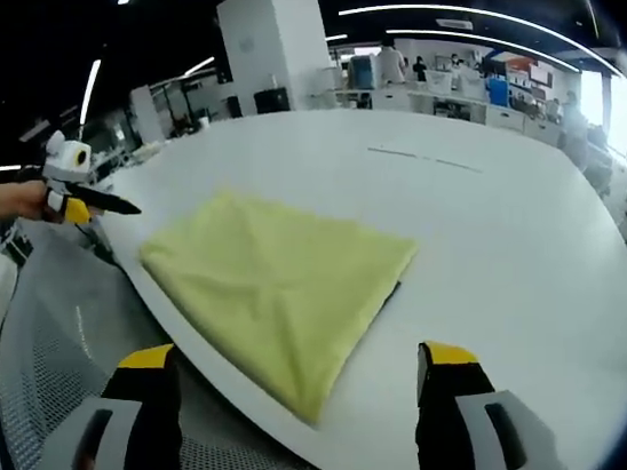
- Euclidean distance the garment at [279, 288] to pixel [315, 220] (centimetres): 12.9
- lens-to-garment at [279, 288] distance (centimetres): 24.6
- pixel [479, 265] observed depth (centimetres): 23.6
- farther-by pixel [131, 316] vs pixel [116, 336] (centimetres): 3.2
- camera range to pixel [315, 220] (centimetres): 34.3
- farther from camera (pixel [220, 128] vs pixel [344, 409]): pixel [220, 128]
- point-to-point distance pixel [116, 336]–pixel [479, 265] (centimetres): 45.5
